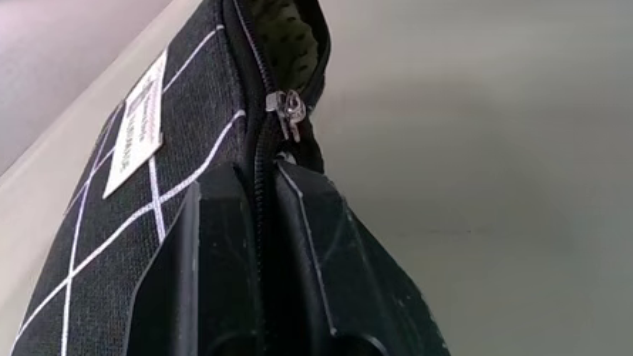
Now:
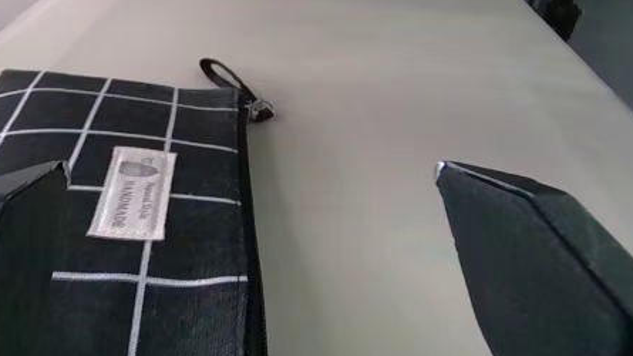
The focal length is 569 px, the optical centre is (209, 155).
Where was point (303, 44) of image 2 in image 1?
[431, 38]
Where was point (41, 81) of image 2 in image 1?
hidden
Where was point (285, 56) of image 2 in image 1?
[411, 53]
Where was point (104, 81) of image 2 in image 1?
moved
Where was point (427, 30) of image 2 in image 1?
[580, 2]
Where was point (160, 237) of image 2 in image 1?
moved
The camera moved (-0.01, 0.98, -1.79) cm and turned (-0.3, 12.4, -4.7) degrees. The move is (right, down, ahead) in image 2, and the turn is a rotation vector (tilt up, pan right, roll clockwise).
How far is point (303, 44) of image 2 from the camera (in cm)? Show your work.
Match in image 1: (431, 38)
Lens distortion: small
With the camera's turn undone = (431, 38) rotated by (0.3, -12.4, 4.7) degrees = (307, 54)
Parallax in y = 54 - 44 = 10 px
Pixels from centre = 54 - 155 = -101 px
Depth = (focal length * move down - pixels from centre * move ahead) / parallax = (569 * 0.98 - (-101) * (-1.79)) / 10 = (557.62 - 180.79) / 10 = 376.83 / 10 = 37.7 cm
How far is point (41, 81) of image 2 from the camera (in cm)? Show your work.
Match in image 1: hidden, so can't triangulate
Depth by eye ≈ 28.0 cm
